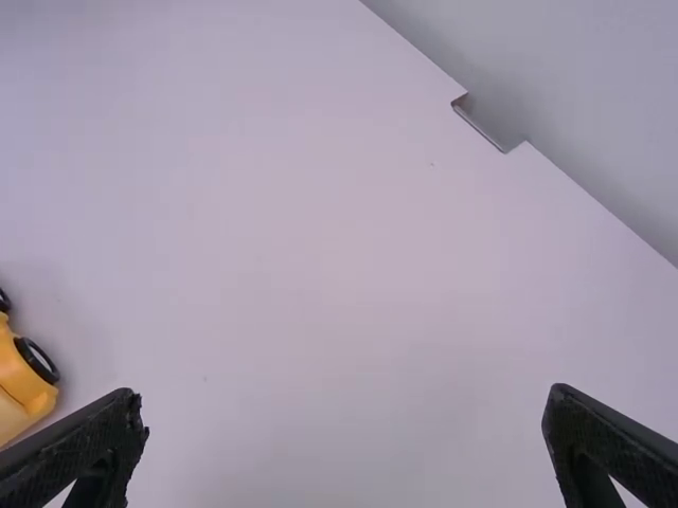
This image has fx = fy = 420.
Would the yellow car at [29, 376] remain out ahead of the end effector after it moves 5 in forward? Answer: no
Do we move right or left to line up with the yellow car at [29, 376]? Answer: left
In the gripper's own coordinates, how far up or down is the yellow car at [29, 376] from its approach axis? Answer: 2.2 in down
